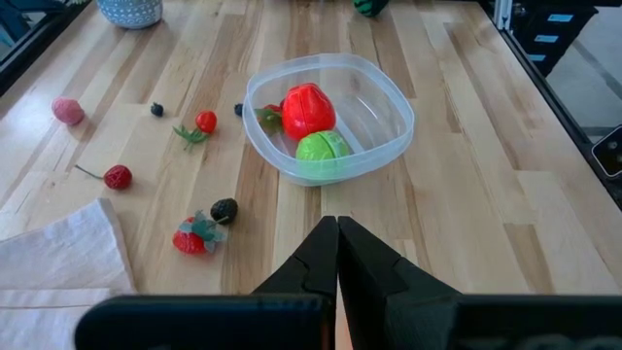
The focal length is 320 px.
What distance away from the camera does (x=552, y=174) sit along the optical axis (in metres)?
0.357

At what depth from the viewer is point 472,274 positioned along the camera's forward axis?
0.281m

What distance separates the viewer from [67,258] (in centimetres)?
26.9

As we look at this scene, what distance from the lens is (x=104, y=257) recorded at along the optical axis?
270 mm

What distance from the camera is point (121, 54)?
0.468 m

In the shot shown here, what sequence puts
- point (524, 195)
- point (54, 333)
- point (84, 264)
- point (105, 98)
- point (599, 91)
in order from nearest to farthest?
point (54, 333) → point (84, 264) → point (524, 195) → point (105, 98) → point (599, 91)

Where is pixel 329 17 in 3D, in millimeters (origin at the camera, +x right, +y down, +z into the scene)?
(29, -290, 564)

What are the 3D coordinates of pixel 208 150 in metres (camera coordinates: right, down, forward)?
(-0.120, -0.032, 0.359)

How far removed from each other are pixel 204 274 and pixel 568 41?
34.27 inches

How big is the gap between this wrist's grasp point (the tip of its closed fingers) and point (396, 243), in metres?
0.204

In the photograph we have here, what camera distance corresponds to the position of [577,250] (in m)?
0.300

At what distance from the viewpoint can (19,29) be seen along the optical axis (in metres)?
0.512

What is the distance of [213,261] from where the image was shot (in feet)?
0.918

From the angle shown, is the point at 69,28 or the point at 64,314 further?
the point at 69,28

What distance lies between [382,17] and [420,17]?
7.1 cm

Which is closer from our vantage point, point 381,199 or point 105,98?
point 381,199

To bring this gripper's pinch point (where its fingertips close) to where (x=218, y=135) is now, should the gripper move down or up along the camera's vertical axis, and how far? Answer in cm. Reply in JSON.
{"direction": "up", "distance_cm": 6.9}

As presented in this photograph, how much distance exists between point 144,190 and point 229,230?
0.105 m

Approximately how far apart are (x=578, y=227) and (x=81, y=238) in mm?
479

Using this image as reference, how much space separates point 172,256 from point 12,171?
0.213 metres

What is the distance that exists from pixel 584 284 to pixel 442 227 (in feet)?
0.422

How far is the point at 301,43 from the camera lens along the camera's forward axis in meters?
0.505

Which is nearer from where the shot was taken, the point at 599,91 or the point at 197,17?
the point at 197,17

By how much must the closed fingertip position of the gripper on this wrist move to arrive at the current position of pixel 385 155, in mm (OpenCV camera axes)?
(60, -42, 199)

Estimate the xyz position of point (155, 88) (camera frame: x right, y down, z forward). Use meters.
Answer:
(-0.214, -0.120, 0.422)

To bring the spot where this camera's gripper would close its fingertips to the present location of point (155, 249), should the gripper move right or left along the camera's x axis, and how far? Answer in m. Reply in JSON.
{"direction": "left", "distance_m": 0.153}

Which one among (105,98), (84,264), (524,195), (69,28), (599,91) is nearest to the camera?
(84,264)
